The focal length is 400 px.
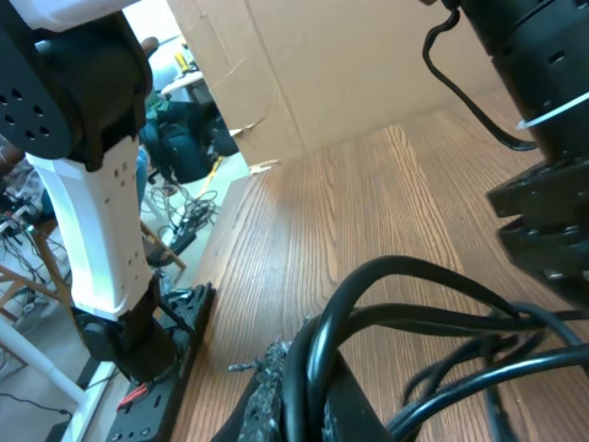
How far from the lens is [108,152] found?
302 millimetres

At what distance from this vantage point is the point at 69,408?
179.2 cm

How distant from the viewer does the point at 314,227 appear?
686mm

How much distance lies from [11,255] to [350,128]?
283.1cm

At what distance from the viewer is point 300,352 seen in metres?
0.082

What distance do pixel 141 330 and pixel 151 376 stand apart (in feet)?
0.235

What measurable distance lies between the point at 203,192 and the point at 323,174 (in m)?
2.665

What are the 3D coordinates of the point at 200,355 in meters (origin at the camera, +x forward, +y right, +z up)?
(0.544, -0.126, -0.181)

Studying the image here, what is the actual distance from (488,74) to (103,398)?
77.10 inches

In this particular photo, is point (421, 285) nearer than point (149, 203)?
Yes

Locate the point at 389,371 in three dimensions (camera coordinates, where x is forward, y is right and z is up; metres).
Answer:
(0.407, 0.099, -0.156)

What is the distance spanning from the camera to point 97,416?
1749mm

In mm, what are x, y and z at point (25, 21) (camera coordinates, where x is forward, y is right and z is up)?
(228, -150, 111)

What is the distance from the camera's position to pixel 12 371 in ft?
7.231

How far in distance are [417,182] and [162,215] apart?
9.185 ft

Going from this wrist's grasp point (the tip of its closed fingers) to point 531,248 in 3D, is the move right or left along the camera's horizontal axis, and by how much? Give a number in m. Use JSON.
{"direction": "right", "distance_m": 0.099}

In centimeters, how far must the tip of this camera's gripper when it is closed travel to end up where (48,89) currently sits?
23.8

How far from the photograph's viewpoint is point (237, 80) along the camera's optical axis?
2.903ft

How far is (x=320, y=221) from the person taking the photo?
69.4cm

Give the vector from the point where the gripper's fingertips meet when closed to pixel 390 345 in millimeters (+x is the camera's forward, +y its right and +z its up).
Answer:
(338, 101, -102)

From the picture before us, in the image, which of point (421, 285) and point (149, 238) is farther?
point (149, 238)

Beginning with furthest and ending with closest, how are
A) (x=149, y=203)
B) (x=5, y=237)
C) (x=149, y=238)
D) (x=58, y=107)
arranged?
(x=149, y=203) → (x=149, y=238) → (x=5, y=237) → (x=58, y=107)

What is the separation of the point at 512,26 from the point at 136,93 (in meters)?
0.255

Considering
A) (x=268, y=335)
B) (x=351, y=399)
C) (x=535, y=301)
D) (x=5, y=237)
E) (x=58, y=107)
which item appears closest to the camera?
(x=351, y=399)

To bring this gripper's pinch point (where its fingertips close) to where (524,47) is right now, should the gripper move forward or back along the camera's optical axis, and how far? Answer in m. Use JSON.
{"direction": "forward", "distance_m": 0.059}

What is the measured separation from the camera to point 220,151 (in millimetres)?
3617
